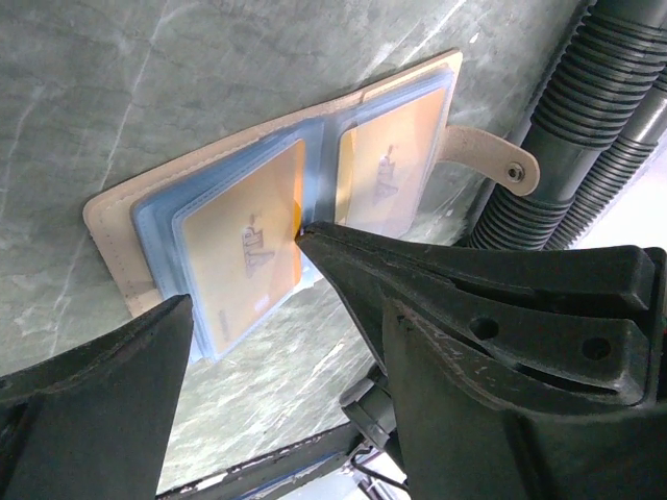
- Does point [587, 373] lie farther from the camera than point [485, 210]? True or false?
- false
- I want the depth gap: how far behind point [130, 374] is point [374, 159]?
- 97 mm
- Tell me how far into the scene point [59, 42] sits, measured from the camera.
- 93 mm
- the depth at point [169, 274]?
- 152 mm
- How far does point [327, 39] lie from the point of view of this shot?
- 142 mm
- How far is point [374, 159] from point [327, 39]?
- 61 mm
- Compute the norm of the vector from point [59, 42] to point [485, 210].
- 280 mm
